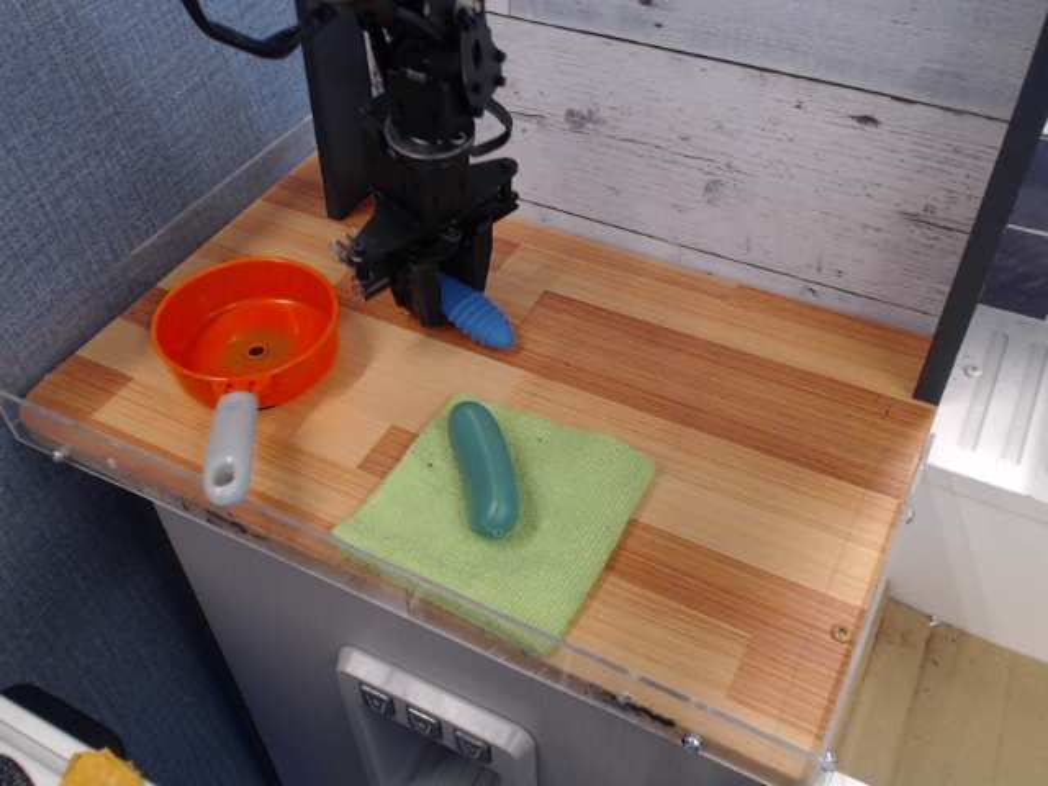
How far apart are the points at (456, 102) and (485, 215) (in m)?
0.08
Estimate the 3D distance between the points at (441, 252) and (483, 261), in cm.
2.5
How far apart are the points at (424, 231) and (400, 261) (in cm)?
2.1
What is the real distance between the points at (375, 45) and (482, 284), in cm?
14.7
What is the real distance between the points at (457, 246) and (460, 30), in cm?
14.1
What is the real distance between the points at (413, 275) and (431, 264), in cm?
1.0
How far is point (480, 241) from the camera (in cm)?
49.5
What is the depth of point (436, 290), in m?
0.49
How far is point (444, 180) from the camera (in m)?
0.45
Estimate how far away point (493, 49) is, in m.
0.42
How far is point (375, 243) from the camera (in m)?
0.46
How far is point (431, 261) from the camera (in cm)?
47.8
